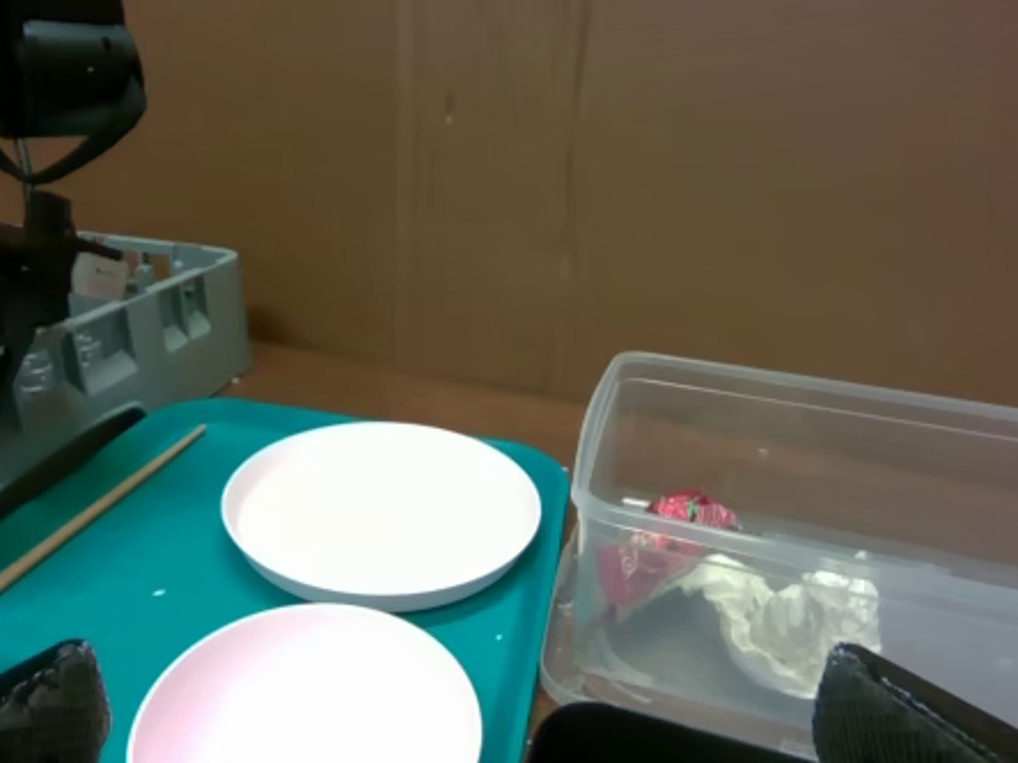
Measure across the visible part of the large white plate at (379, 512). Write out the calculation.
Physical size ≈ 18.5 cm
Edges: (226, 493), (533, 535)
Size in pixels = √((533 - 226)² + (535 - 493)²) = 310 px
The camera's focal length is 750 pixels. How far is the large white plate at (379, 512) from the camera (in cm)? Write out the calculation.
Distance from the camera = focal length · physical size / size in pixels = 750 · 18.5 / 310 = 44.8 cm
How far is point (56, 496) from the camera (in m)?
0.46
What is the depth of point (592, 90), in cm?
54.0
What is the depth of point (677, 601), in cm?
30.6
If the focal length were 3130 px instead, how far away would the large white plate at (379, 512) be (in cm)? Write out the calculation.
Distance from the camera = focal length · physical size / size in pixels = 3130 · 18.5 / 310 = 186.8 cm
